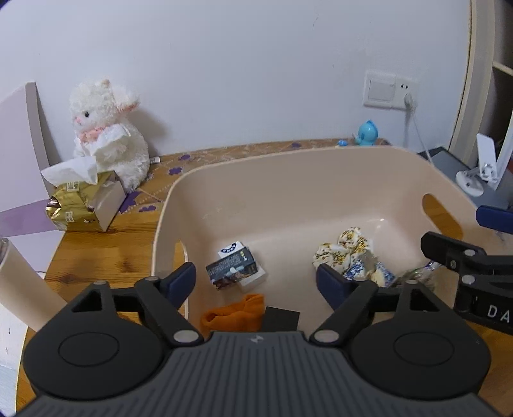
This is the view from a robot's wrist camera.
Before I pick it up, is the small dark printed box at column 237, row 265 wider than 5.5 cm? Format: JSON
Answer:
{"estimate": false}
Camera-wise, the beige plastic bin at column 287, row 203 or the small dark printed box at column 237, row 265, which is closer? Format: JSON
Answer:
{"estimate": "small dark printed box"}
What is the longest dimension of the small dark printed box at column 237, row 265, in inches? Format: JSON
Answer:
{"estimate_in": 2.0}
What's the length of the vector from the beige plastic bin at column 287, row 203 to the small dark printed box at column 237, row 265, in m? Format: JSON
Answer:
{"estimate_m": 0.100}
